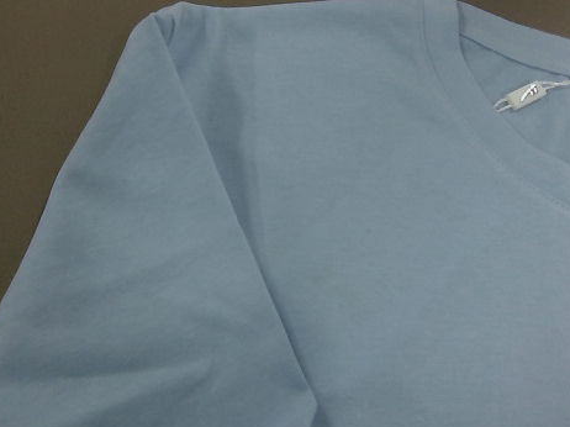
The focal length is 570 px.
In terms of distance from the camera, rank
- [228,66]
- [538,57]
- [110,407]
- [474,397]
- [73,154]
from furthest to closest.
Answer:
[538,57], [228,66], [73,154], [474,397], [110,407]

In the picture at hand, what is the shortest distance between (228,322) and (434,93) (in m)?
0.140

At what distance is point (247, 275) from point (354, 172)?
0.212 ft

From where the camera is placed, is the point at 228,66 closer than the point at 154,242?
No

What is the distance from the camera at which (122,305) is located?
20.2cm

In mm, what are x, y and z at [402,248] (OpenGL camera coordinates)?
(46, -14, -227)

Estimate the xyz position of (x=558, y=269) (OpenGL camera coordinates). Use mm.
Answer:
(107, -22, -230)

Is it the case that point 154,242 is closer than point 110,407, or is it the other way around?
point 110,407

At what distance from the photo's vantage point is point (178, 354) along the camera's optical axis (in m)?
0.196

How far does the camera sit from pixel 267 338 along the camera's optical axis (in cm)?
20.1

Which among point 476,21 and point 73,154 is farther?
point 476,21

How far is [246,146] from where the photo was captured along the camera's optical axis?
23.8 centimetres

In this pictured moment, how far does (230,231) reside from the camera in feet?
0.717

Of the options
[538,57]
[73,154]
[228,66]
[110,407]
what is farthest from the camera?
[538,57]

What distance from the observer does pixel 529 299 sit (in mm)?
223

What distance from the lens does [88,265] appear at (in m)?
0.208

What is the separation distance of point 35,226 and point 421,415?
0.155 meters

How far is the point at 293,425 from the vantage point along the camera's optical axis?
19.0 cm

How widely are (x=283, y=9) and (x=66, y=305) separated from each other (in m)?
0.167

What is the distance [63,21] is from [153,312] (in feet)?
0.474

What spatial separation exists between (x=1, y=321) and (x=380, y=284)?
0.135 metres

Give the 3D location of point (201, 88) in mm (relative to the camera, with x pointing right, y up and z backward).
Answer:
(-36, 55, -248)

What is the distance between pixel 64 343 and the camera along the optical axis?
19.3 centimetres
